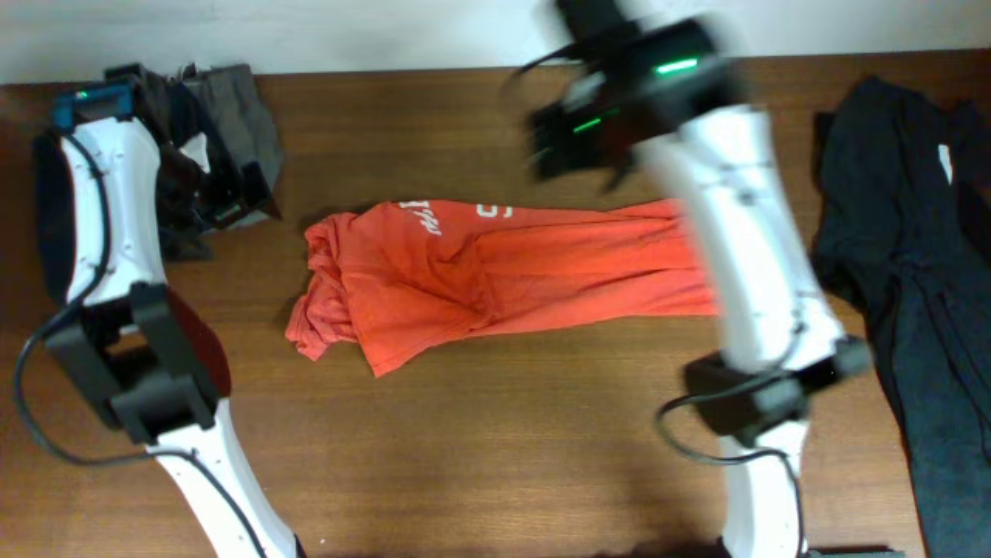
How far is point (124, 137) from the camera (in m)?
0.601
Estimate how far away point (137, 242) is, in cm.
55.4
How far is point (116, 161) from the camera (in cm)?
59.1
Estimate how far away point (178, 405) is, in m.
0.572
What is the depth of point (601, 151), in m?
0.594
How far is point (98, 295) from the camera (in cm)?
52.9
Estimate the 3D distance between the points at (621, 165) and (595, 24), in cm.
15.5
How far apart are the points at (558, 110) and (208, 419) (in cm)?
39.7
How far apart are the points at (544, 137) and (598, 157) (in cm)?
6.3
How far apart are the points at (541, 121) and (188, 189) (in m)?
0.375
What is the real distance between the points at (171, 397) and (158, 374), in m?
0.021
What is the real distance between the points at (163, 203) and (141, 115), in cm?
13.3
